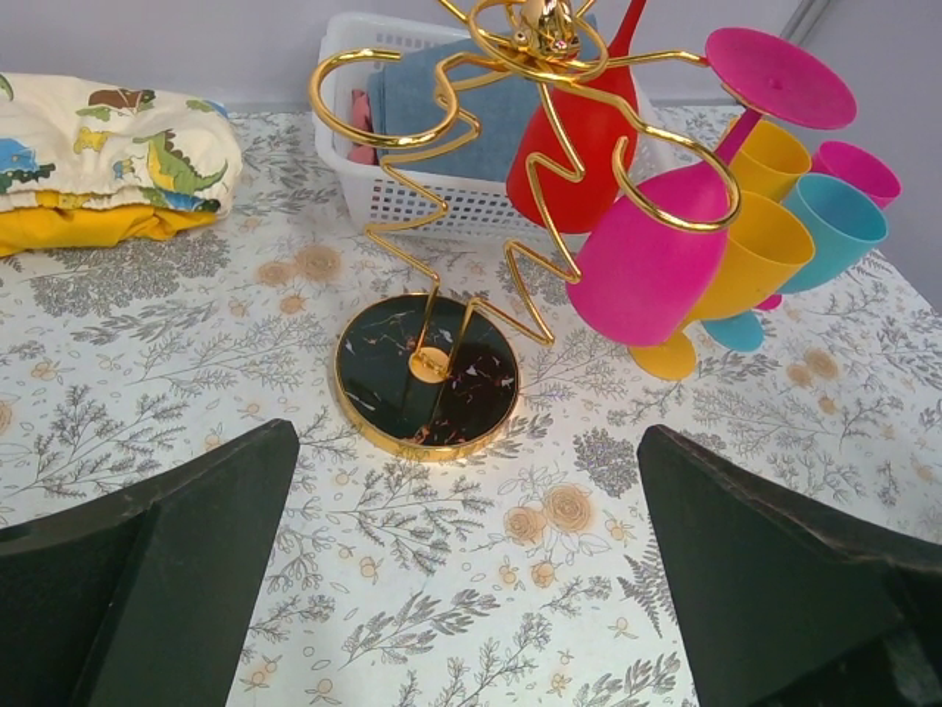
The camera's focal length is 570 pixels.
How far forward along the gripper's axis does the patterned cloth at (495, 578) sit relative to the gripper's fingertips, in m?
Answer: about 0.061 metres
How far forward along the gripper's axis does the white basket at (479, 214) sit relative to the gripper's fingertips, in m?
Answer: about 0.367 metres
How far must I translate sideways so my jaws align with the patterned cloth at (495, 578), in m?
Answer: right by 0.019 metres
Sideways adjustment for the white basket at (479, 214), in m?
Answer: right by 0.009 metres
